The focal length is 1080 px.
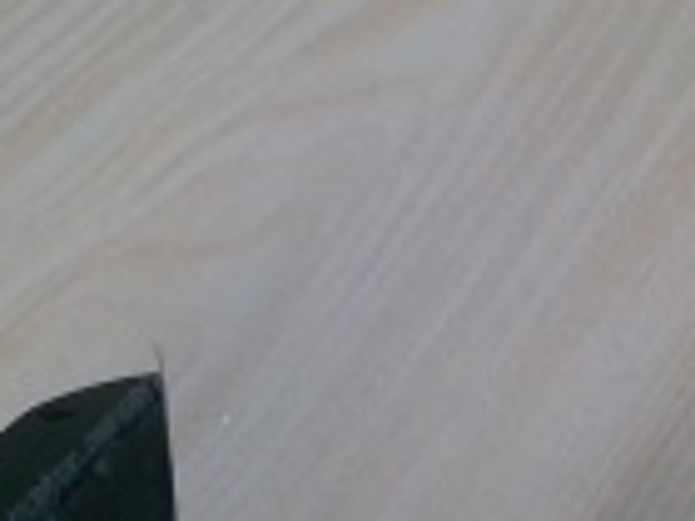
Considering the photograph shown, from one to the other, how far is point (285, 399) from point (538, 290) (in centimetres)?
4.9

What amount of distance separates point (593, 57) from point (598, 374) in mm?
72

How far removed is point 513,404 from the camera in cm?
18.0

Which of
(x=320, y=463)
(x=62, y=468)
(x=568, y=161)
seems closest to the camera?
(x=62, y=468)

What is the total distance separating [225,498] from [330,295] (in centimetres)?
4.1

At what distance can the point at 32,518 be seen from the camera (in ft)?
0.250

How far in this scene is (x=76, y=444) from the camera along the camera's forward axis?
85mm

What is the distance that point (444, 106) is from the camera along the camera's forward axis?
0.215 meters

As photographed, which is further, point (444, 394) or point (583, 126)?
point (583, 126)

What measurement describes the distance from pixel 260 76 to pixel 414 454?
0.086 metres

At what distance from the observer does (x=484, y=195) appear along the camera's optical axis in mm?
203

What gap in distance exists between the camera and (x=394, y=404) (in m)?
0.181

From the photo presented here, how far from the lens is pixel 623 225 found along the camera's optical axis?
19.7cm

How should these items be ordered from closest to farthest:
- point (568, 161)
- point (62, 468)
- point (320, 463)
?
point (62, 468) < point (320, 463) < point (568, 161)

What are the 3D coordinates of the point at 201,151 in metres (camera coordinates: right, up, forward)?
(-0.027, 0.020, 0.212)

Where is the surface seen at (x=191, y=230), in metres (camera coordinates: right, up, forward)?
(-0.027, 0.005, 0.202)

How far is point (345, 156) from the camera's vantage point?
0.210 meters

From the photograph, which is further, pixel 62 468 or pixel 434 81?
pixel 434 81

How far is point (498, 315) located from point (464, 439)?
0.025 metres

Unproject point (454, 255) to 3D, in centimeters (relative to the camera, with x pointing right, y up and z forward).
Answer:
(2.0, 0.1, 19.6)

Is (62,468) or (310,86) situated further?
(310,86)

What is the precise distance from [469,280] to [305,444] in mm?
42

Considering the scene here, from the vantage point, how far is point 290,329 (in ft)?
0.624
